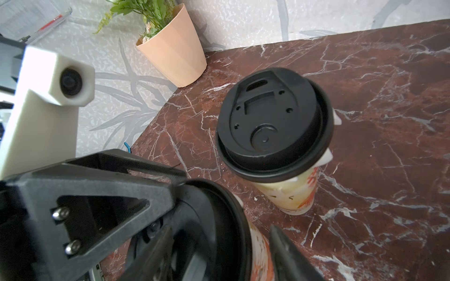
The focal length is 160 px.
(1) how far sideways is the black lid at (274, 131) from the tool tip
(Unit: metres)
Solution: right: 0.036 metres
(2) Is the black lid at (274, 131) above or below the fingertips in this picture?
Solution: above
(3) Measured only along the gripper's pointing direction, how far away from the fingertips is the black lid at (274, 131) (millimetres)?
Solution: ~36 millimetres
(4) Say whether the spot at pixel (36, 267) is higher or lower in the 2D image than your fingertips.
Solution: lower
